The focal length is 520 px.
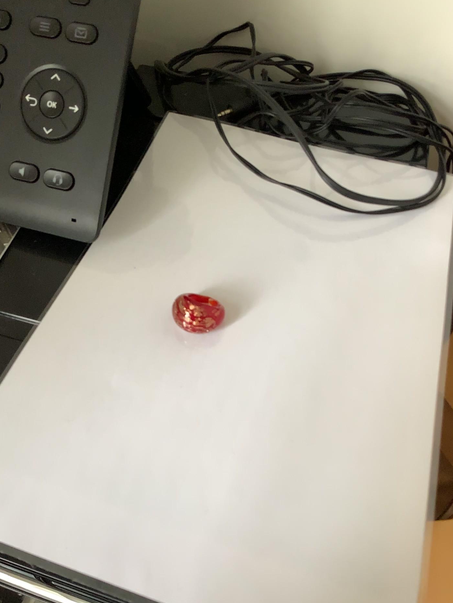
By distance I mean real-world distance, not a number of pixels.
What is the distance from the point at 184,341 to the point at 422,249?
0.16 meters

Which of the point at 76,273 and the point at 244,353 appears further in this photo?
the point at 76,273

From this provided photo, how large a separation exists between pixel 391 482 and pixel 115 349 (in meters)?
0.15

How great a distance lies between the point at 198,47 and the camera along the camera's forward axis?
1.50 feet

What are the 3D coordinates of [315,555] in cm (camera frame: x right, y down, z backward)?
(4, 11, -22)

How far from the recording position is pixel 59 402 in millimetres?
260

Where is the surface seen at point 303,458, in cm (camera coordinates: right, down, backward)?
(4, 7, -24)

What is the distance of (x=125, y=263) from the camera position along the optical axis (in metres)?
0.31

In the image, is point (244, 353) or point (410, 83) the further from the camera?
point (410, 83)

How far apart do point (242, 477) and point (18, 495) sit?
0.34 feet

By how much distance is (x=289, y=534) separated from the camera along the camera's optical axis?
0.23 meters

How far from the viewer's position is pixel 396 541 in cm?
22

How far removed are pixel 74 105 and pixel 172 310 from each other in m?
0.13

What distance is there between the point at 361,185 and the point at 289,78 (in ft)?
0.37

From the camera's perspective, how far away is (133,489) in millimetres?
234

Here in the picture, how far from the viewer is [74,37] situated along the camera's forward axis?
0.29 meters

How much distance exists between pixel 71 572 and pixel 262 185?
9.7 inches

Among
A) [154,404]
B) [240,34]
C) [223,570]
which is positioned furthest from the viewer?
[240,34]

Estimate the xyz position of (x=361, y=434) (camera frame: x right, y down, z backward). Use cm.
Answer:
(7, 6, -25)

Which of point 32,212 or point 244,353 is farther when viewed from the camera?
point 32,212

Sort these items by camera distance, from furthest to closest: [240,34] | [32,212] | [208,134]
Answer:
[240,34]
[208,134]
[32,212]

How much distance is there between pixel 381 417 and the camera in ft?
0.84

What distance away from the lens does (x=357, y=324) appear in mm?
284
